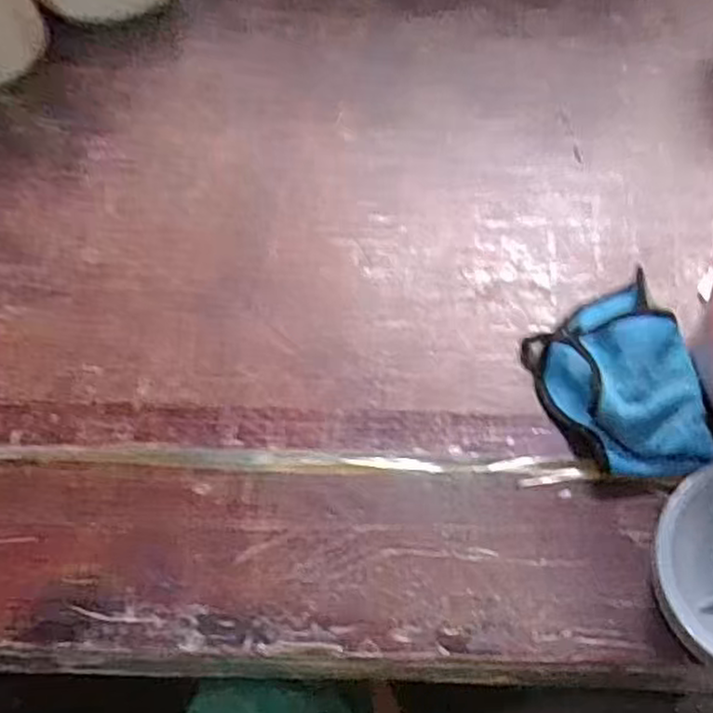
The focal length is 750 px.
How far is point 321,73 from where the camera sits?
28.47 inches

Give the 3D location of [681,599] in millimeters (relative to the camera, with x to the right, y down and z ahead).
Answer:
(175, 130, 365)

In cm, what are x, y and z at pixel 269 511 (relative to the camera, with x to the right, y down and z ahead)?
(-5.1, 9.9, 47.4)

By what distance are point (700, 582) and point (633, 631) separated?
50mm

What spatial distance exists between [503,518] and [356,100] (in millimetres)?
404

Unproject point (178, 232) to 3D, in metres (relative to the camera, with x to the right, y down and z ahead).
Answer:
(-0.125, -0.084, 0.629)

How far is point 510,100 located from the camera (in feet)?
2.21

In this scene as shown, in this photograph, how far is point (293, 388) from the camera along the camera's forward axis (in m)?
0.53

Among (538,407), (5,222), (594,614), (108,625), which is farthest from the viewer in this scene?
(5,222)

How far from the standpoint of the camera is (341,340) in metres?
0.55

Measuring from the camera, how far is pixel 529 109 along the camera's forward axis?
26.20 inches

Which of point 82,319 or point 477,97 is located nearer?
point 82,319

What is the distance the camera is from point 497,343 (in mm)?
528

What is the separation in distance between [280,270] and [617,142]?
0.975 ft

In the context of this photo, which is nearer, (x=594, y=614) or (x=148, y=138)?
(x=594, y=614)

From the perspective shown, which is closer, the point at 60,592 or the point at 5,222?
the point at 60,592

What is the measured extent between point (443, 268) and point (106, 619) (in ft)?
1.07

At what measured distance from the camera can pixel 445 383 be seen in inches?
20.27

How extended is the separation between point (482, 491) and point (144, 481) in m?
0.21

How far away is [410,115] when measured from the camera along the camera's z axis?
0.68 m

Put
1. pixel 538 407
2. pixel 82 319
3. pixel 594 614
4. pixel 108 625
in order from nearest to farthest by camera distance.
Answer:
pixel 594 614
pixel 108 625
pixel 538 407
pixel 82 319

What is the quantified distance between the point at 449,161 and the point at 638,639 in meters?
0.41

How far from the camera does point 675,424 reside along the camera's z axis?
444 millimetres
